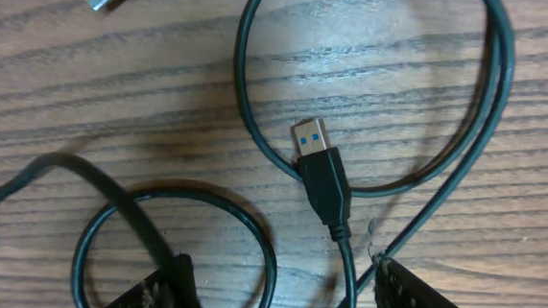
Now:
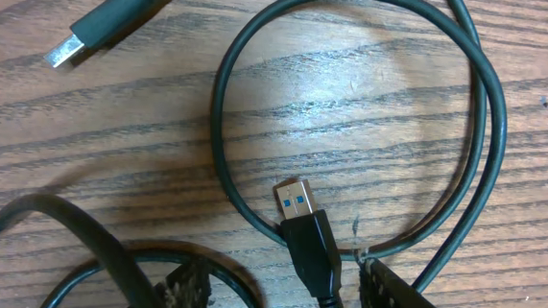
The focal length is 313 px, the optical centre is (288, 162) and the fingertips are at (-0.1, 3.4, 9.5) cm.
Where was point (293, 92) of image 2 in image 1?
[312, 38]
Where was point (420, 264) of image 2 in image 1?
[425, 204]
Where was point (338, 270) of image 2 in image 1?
[348, 201]
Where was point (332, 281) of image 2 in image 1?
[342, 210]
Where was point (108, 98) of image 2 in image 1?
[142, 41]
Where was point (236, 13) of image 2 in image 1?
out of view
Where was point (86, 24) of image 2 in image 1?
out of view
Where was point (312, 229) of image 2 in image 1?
[327, 165]
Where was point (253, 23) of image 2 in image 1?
out of view
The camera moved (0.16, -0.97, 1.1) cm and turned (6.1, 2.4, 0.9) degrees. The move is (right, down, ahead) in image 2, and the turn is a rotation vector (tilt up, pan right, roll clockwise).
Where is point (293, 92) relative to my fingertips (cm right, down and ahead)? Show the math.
Match in image 1: (312, 38)
Lens distortion: small
Without the rotation = (312, 38) rotated by (-6.1, -2.4, -0.9) degrees = (297, 75)
Disparity in y = 75 - 92 = -17 px
Pixels from centre = 75 - 162 = -87 px
Depth = (focal length * move down - pixels from centre * move ahead) / disparity = (313 * (-0.97) - (-87) * 1.1) / (-17) = (-303.61 - (-95.7)) / (-17) = -207.91 / (-17) = 12.2 cm
Right of the camera = (x - centre x) * depth / focal length = (293 - 288) * 12.2 / 313 = 0.2 cm
Down from the camera = (y - centre y) * depth / focal length = (92 - 162) * 12.2 / 313 = -2.7 cm
From the fingertips = (right, down, depth) - fingertips = (0.2, -2.7, 12.2) - (-0.1, 3.4, 9.5) = (0.3, -6.1, 2.7) cm
Would closing now pinch that exact spot? no
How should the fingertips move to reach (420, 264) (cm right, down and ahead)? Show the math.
Match in image 1: (425, 204)
Lens distortion: small
Without the rotation = (425, 204) rotated by (-6.1, -2.4, -0.9) degrees = (413, 235)
Disparity in y = 235 - 264 = -29 px
Pixels from centre = 235 - 162 = 73 px
Depth = (focal length * move down - pixels from centre * move ahead) / disparity = (313 * (-0.97) - 73 * 1.1) / (-29) = (-303.61 - 80.3) / (-29) = -383.91 / (-29) = 13.2 cm
Right of the camera = (x - centre x) * depth / focal length = (420 - 288) * 13.2 / 313 = 5.6 cm
Down from the camera = (y - centre y) * depth / focal length = (264 - 162) * 13.2 / 313 = 4.3 cm
From the fingertips = (right, down, depth) - fingertips = (5.6, 4.3, 13.2) - (-0.1, 3.4, 9.5) = (5.7, 0.9, 3.7) cm
Would closing now pinch that exact spot? no
